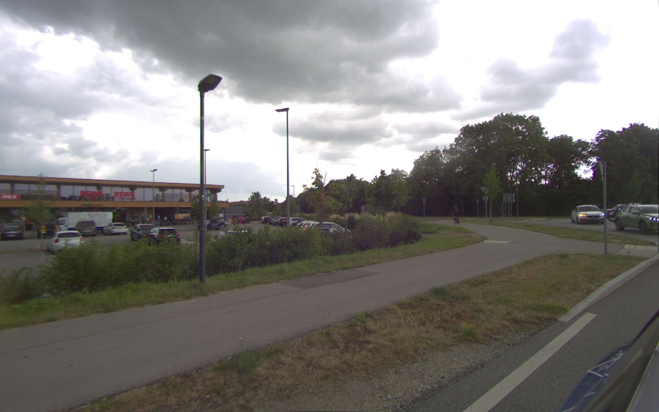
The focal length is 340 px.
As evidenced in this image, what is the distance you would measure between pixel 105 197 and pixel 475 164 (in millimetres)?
64554

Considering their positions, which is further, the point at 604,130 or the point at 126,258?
the point at 604,130

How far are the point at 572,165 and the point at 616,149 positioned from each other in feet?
23.0

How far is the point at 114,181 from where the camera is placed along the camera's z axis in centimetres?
6136

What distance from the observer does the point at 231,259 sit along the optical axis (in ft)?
34.3

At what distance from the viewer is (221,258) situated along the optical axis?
1080 cm

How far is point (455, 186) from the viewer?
61327 millimetres

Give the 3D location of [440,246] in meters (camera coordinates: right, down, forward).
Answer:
(4.22, 1.57, 12.48)

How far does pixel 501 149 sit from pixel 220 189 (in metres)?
56.5

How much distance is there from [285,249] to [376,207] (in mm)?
20631

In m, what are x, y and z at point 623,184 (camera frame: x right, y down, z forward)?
(43.41, -2.50, 49.65)

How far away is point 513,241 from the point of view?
13965mm

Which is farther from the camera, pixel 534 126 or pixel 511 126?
pixel 511 126

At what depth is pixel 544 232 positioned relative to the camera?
17.6 meters

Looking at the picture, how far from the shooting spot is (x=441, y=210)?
65272 mm

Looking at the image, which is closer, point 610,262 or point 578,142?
point 610,262

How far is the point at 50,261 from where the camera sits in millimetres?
8703

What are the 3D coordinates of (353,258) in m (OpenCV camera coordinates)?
(0.83, 1.59, 9.97)

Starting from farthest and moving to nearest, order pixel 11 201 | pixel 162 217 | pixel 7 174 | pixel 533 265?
pixel 162 217 > pixel 7 174 > pixel 11 201 > pixel 533 265

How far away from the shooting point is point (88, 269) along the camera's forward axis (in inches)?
347

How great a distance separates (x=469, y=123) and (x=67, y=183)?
231ft

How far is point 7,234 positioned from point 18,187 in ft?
93.0

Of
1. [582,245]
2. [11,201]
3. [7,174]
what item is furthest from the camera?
[7,174]
